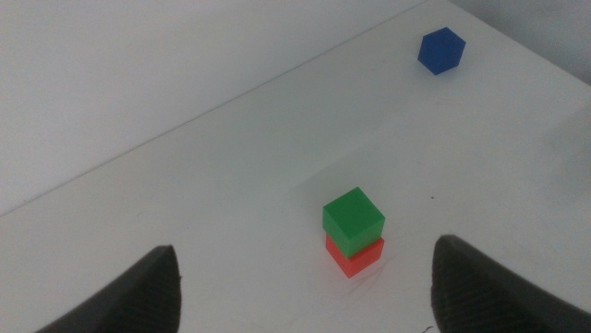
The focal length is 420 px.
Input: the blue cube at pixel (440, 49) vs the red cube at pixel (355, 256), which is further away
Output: The blue cube.
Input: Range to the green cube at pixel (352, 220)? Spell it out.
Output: Four hundred fifty millimetres.
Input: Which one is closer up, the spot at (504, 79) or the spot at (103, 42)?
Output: The spot at (103, 42).
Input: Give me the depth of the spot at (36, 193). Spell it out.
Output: Six hundred thirty-one millimetres.
